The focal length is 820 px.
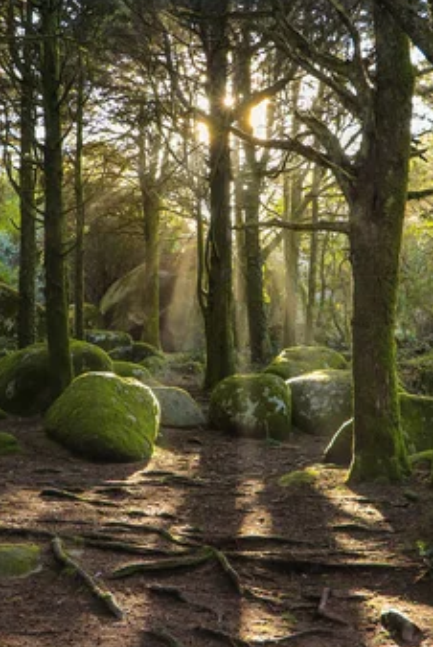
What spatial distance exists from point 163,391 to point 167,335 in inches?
552

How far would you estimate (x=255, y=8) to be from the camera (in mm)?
12926

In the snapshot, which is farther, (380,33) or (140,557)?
(380,33)

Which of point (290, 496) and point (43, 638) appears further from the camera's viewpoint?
point (290, 496)

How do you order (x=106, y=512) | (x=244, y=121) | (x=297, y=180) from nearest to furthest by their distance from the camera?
(x=106, y=512), (x=244, y=121), (x=297, y=180)

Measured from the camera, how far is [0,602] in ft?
16.1

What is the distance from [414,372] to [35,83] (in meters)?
11.4

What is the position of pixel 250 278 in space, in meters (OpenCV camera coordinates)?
(0.79, -1.05, 19.34)

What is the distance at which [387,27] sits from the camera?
29.5 ft

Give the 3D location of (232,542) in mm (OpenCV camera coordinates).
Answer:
(131, 1758, 6534)

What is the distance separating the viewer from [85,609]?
4.88 metres

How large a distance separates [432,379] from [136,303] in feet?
36.3

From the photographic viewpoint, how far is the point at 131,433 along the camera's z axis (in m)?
10.8

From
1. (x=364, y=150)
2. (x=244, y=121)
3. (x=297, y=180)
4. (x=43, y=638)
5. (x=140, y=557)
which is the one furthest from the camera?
(x=297, y=180)

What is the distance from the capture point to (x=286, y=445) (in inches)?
503

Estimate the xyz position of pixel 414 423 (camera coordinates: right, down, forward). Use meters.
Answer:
(2.66, 1.35, 10.91)

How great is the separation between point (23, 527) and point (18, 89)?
31.1ft

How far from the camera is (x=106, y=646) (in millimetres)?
4305

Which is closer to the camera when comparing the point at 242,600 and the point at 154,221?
the point at 242,600

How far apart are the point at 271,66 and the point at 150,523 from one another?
436 inches

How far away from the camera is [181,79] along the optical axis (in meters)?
14.9

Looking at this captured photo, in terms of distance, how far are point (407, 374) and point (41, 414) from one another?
33.1 ft

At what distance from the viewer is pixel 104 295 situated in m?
29.3
